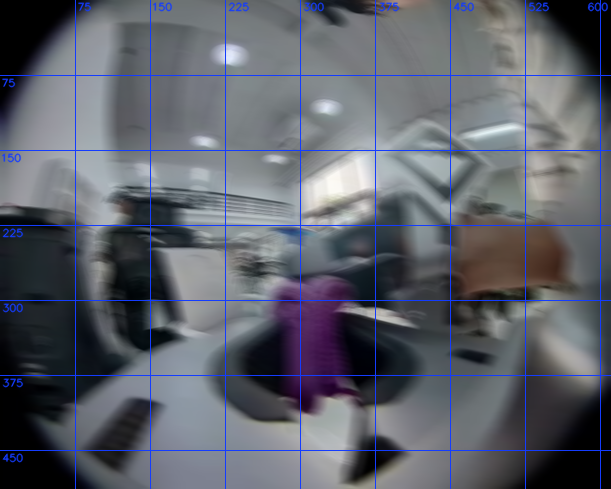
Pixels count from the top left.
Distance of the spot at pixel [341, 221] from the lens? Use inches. Its depth is about 206.7 in.
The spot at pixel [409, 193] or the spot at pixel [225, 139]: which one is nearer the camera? Closer: the spot at pixel [409, 193]
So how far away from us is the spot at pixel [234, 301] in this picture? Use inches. The spot at pixel [234, 301] sits about 30.6 in away.
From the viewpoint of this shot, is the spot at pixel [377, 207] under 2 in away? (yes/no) No.
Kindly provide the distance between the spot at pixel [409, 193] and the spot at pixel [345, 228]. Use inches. They're about 2.2 in apart.
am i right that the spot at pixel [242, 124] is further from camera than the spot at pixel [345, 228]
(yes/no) Yes.
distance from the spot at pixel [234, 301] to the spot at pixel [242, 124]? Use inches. Around 239.7 in.
